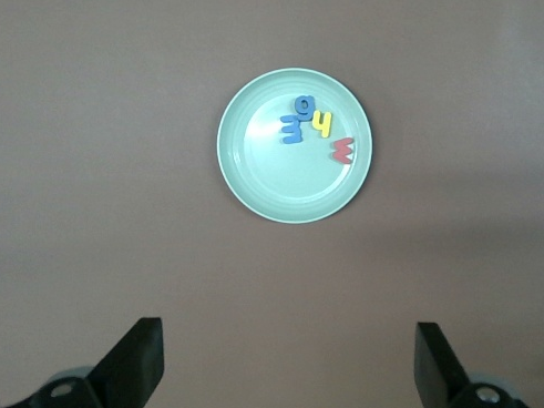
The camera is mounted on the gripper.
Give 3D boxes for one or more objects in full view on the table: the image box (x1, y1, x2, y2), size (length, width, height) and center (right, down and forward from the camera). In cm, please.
1. mint green plate: [217, 69, 372, 224], [19.6, 19.5, 2.1], [3.0, -7.6, 56.6] cm

